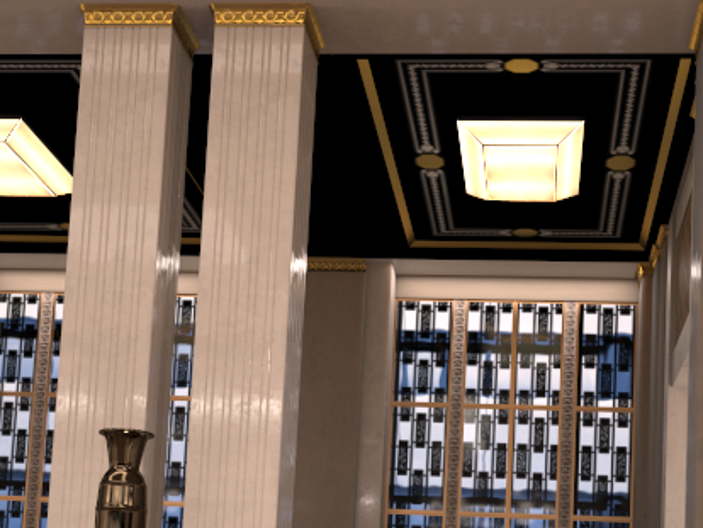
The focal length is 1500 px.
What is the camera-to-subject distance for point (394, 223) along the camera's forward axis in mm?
16910

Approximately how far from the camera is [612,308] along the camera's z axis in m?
18.5

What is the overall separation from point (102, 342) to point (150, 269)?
2.16 ft

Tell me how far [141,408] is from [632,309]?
8.83 metres

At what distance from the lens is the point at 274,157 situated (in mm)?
11600

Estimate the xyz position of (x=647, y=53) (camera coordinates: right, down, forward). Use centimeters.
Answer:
(237, -166, 1239)

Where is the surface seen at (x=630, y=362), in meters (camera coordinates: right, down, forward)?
(3.40, 1.20, 18.24)

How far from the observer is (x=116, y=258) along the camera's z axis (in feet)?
37.8

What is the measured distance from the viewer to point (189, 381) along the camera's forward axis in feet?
61.8

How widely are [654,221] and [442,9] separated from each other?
5554 millimetres

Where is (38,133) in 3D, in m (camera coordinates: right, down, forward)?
(-3.11, -1.27, 15.28)

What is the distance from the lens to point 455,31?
1219 cm

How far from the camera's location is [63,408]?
36.9 ft

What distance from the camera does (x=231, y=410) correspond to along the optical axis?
1108 cm

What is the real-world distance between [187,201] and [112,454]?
7597 mm

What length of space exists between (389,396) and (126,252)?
24.1ft

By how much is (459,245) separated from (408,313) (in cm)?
127

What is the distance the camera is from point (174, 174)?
12041 millimetres
